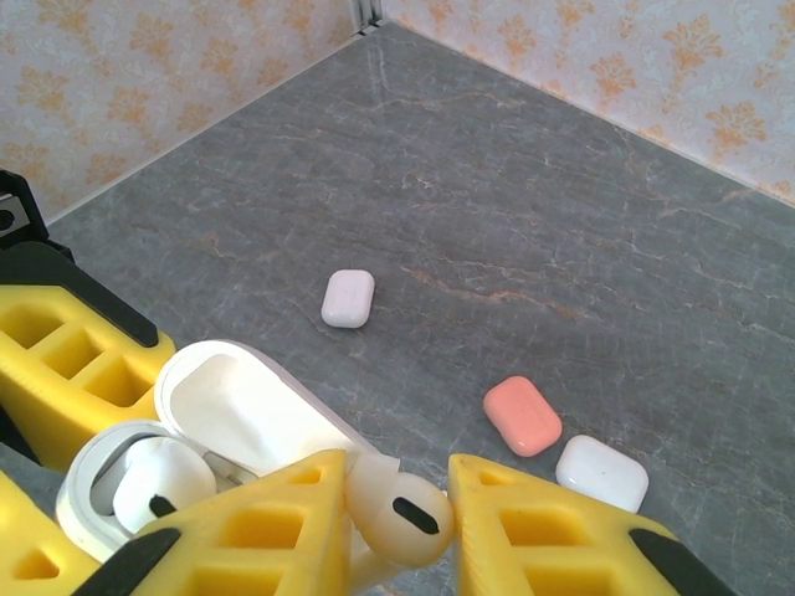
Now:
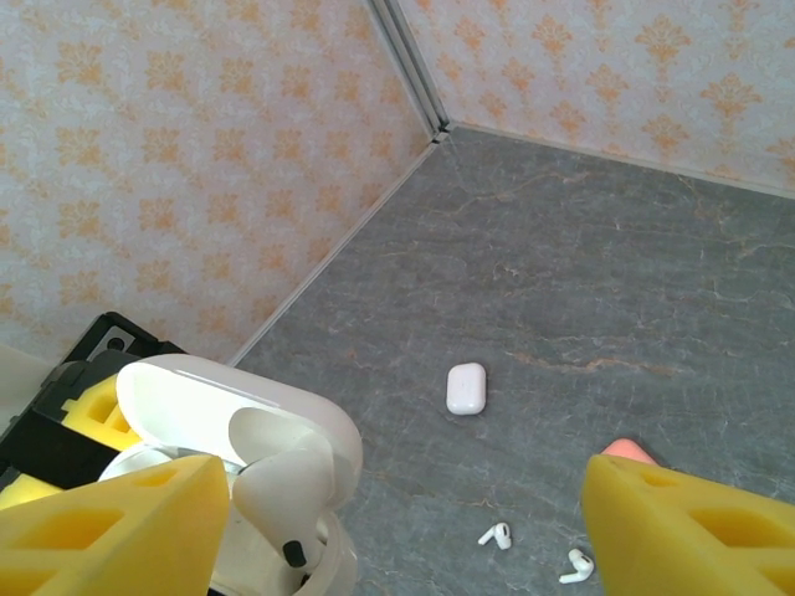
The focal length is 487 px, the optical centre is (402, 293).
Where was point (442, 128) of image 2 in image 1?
[373, 22]
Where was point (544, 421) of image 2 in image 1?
[433, 348]
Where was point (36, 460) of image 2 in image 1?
moved
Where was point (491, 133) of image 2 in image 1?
[428, 38]
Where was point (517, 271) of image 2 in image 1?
[430, 184]
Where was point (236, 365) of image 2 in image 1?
[49, 227]
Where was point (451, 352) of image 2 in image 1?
[337, 256]
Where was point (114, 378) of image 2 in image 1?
out of view
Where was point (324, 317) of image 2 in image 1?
[185, 191]
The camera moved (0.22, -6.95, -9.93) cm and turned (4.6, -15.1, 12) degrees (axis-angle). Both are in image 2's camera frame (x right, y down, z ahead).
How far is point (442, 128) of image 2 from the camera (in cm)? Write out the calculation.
In image 1: (373, 22)
Lens distortion: small
Corrected for the turn = (373, 22) rotated by (-4.6, 15.1, -12) degrees = (450, 68)
Parallax in y = 68 - 128 = -60 px
Pixels from centre = 68 - 293 = -225 px
Depth = (focal length * move down - pixels from centre * move ahead) / parallax = (487 * (-6.95) - (-225) * (-9.93)) / (-60) = (-3384.65 - 2234.25) / (-60) = -5618.9 / (-60) = 93.6 cm
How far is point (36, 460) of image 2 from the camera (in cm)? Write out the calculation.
In image 1: it moved, so can't triangulate
Estimated depth: about 14.4 cm
